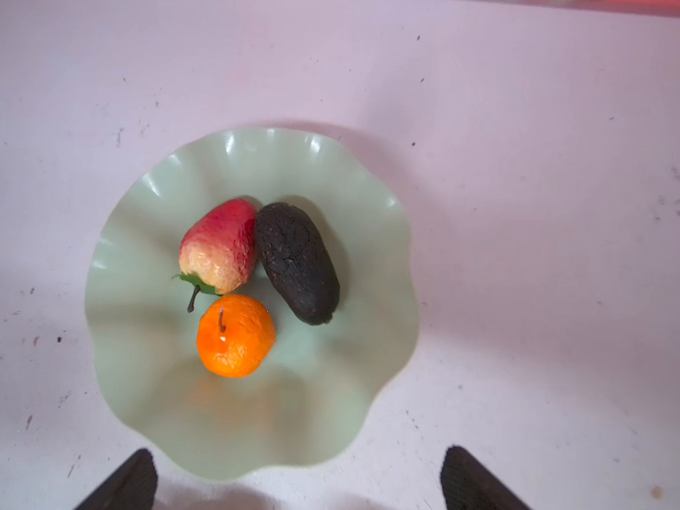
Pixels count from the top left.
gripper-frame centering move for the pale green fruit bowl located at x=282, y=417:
0.7 centimeters to the left / 8.2 centimeters down
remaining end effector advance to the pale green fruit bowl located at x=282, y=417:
8.9 centimeters
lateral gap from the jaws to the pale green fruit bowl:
0.7 centimeters to the left
